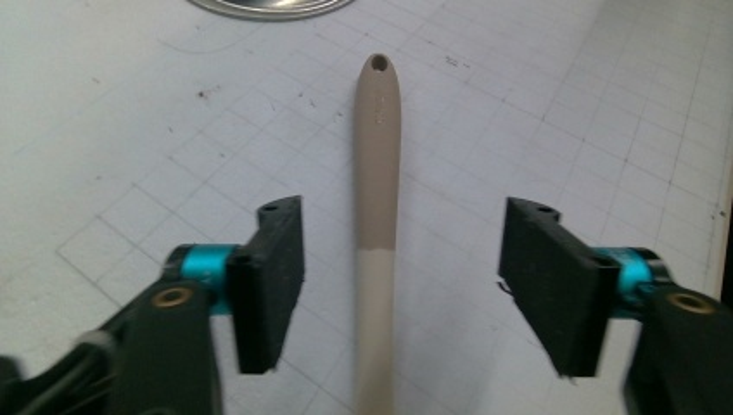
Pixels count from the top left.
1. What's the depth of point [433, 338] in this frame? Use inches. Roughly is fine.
~6 inches
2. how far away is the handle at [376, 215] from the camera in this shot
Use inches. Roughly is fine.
~6 inches
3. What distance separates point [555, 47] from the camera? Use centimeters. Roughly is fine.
~25 centimeters
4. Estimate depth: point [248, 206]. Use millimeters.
~169 millimeters
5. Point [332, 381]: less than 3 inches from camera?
no
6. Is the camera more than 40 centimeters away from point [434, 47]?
no
